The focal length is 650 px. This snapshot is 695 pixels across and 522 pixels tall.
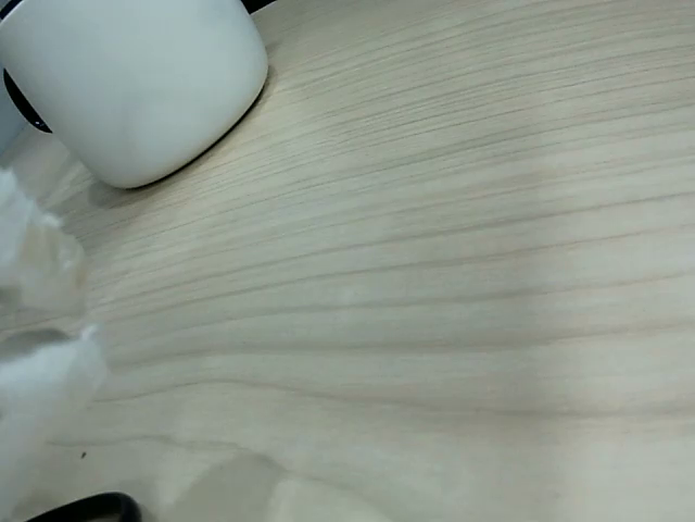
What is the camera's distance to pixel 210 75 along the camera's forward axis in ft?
0.61

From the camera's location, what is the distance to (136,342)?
152 mm

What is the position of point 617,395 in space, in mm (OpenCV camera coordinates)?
(34, 17, 84)

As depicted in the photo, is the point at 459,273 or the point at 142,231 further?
the point at 142,231

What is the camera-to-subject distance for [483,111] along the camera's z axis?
0.14m

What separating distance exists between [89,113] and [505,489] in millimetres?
160

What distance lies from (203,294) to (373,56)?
9.5 centimetres

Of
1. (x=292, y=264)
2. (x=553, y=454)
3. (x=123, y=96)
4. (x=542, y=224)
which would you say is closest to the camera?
(x=553, y=454)

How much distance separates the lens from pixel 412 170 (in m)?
0.14

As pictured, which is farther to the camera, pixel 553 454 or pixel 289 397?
pixel 289 397

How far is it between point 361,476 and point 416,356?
2.3 cm

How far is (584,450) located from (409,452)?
1.07 inches

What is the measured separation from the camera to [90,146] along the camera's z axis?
188 millimetres

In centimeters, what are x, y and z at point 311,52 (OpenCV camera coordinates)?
(-2.5, -8.2, 22.4)

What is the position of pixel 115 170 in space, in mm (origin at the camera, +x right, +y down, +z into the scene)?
(-89, -36, 199)

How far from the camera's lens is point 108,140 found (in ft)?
0.61

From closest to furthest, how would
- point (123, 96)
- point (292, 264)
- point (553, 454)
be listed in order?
point (553, 454) < point (292, 264) < point (123, 96)

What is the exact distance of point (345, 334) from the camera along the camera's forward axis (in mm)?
118

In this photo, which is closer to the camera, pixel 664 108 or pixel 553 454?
pixel 553 454

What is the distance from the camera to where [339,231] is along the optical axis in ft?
0.46

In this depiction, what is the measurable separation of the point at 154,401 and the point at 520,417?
82 mm

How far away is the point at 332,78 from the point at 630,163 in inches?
4.48

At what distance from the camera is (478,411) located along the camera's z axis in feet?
0.31
